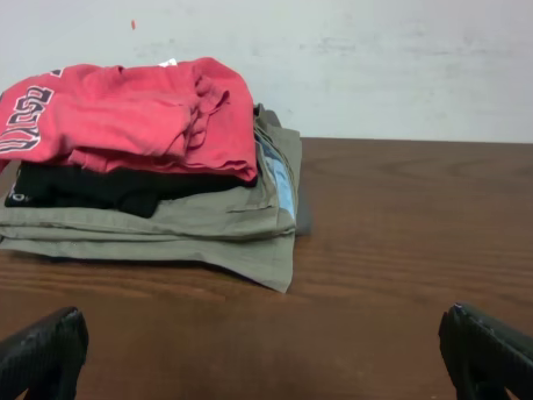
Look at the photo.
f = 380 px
Say whether the arm needs to shift left or right to align with the black garment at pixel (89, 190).
Answer:
Left
Is the khaki trousers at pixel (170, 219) at a distance of less than 0.6 m from the tips of the gripper fingers? True or false?
Answer:
True
Tell me how much farther the gripper must advance to line up with the coral-red T-shirt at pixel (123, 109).
Answer:
Approximately 0.268 m
What distance separates the white lettering from the camera?
Answer:
Approximately 0.338 m
Left or right: which way must the jaws travel to line up with the coral-red T-shirt?
Answer:
Left
State the lateral offset of the white lettering with respect to the gripper tips.
Answer:
0.223 m left
